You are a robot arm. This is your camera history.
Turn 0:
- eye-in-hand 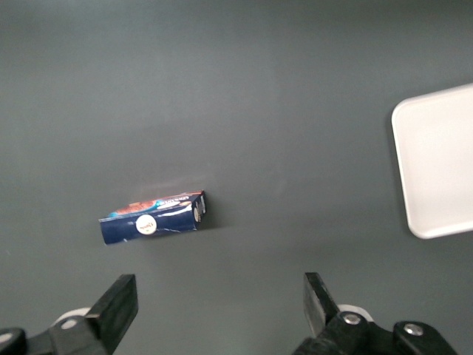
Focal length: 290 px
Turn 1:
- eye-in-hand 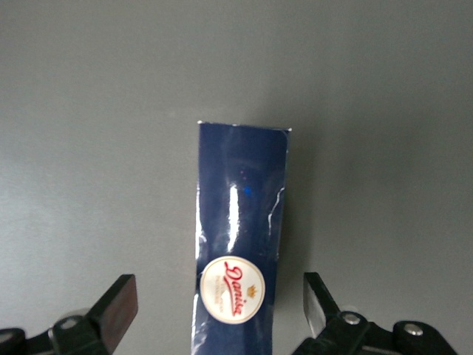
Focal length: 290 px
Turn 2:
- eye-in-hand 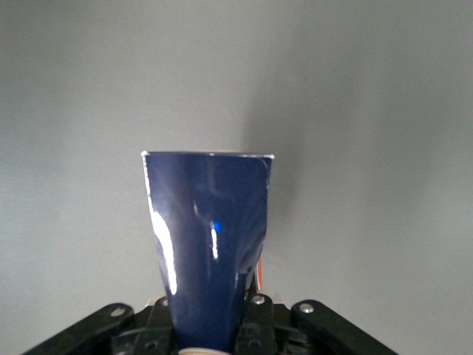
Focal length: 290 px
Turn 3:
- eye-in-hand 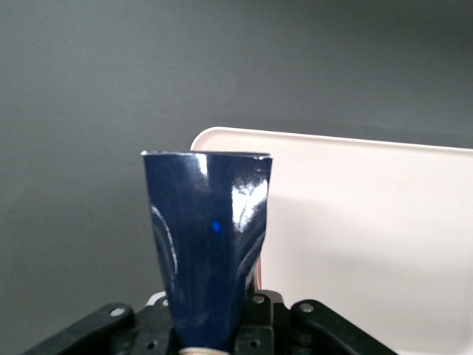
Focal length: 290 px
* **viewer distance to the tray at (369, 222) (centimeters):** 31.8
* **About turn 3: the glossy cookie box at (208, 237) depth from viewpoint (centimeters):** 8.2
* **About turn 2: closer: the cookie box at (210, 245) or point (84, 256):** cookie box at (210, 245)
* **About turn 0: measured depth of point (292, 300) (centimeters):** 55.4
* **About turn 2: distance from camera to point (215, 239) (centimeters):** 11.4
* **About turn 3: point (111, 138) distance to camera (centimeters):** 33.0
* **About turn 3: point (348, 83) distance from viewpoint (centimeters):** 31.8
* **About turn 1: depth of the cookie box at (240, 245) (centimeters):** 15.0
